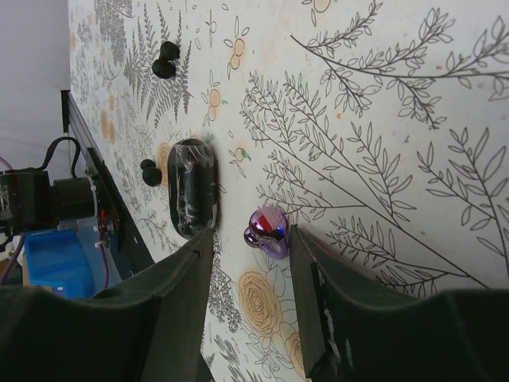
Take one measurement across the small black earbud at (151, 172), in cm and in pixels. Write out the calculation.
Actual size ≈ 2.6 cm
Edges: (149, 159), (154, 186)
Size in the image = √((154 − 149)² + (186 − 159)²) = 27 px
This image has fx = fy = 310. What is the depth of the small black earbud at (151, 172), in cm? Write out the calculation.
Distance from the camera = focal length × actual size / size in the image = 310 × 2.6 / 27 = 29.9 cm
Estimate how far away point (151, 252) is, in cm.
33.2
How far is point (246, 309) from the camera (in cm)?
19.7
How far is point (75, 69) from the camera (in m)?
0.551
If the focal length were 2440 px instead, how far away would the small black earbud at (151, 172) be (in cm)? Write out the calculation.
Distance from the camera = focal length × actual size / size in the image = 2440 × 2.6 / 27 = 235.0 cm
